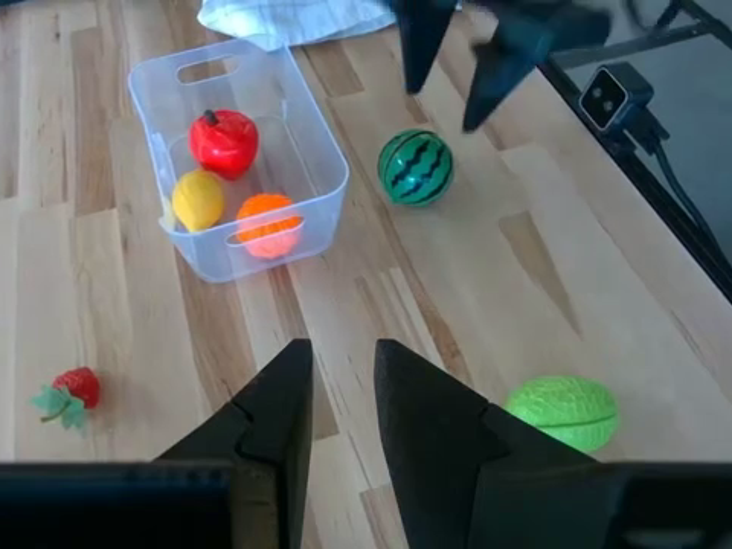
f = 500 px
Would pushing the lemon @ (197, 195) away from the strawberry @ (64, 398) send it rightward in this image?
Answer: yes
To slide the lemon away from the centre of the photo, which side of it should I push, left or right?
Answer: right
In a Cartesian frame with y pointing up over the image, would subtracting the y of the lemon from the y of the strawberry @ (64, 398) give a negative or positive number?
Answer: negative
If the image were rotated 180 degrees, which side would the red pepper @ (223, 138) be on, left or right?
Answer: right
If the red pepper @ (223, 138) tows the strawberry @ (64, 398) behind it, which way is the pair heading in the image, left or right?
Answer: right
